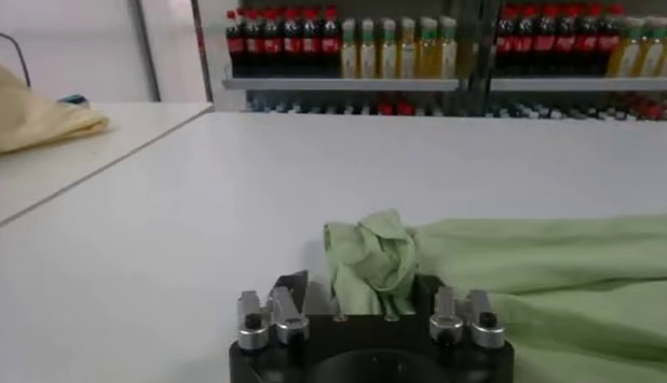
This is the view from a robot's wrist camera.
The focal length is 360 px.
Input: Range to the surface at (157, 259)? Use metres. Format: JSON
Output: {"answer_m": 0.257}
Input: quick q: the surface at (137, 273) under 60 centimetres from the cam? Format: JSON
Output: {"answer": true}
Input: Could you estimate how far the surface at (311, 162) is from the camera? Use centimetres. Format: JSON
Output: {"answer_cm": 41.5}
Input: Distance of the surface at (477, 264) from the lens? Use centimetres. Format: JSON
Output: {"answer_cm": 24.6}
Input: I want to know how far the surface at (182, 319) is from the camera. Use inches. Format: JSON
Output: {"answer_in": 8.1}
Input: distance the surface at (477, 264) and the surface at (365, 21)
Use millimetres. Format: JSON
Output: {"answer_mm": 1275}
